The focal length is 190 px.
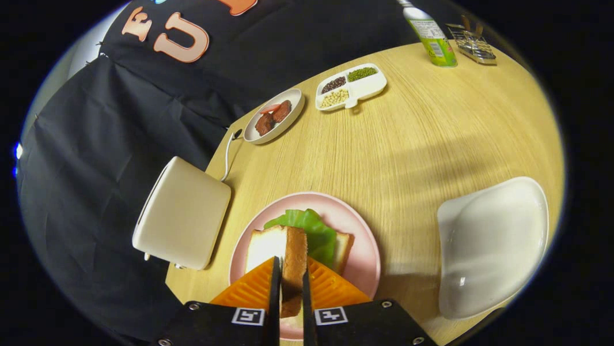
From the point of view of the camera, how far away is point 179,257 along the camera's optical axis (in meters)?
0.256

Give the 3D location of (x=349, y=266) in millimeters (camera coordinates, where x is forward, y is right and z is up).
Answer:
(167, 46, -107)

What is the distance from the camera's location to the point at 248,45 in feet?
1.730

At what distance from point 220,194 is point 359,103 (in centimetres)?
34.0

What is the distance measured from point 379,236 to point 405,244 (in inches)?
1.19

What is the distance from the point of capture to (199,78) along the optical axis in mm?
725

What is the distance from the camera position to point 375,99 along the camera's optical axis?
29.4 centimetres

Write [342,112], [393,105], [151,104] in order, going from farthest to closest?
[151,104], [342,112], [393,105]

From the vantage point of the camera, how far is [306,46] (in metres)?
0.515

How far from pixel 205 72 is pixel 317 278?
0.967 meters

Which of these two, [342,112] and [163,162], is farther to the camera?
[163,162]

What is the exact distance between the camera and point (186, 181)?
302mm

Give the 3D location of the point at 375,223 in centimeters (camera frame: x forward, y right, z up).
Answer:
(19.1, 7.6, -6.2)

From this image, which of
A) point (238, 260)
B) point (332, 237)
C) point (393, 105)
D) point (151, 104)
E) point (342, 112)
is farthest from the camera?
point (151, 104)

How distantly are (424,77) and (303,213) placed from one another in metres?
0.334

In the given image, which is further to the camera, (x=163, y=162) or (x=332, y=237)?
(x=163, y=162)

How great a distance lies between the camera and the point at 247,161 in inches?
18.18

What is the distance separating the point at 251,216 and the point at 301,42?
24.99 inches

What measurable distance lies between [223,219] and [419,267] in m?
0.375

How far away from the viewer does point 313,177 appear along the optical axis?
287 millimetres

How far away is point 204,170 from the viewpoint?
0.982 m

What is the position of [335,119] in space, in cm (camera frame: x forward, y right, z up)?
(33.2, 5.3, 11.3)
